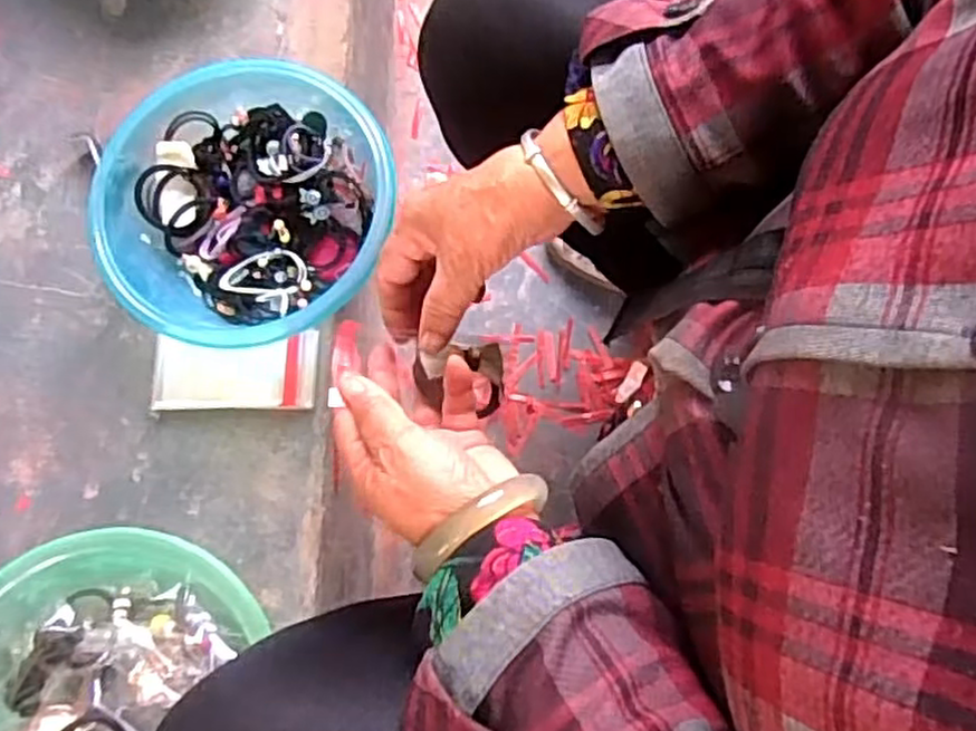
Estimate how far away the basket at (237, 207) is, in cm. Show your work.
Endpoints: (87, 201), (397, 199)
Actual size: about 24.7 cm
Size in pixels = sqrt((397 - 87)^2 + (201 - 199)^2) = 310 px
Focal length: about 790 px
Depth = focal length * actual size / size in pixels = 790 * 24.7 / 310 = 62.9 cm
